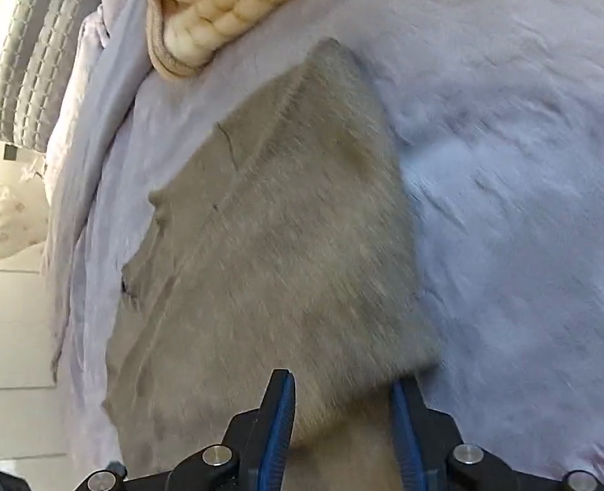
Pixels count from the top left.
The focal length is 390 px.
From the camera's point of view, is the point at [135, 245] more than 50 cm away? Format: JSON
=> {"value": false}
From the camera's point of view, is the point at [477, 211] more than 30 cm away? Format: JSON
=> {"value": false}
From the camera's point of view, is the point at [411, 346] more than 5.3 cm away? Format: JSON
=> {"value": true}
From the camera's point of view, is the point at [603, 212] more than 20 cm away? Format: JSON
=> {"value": false}
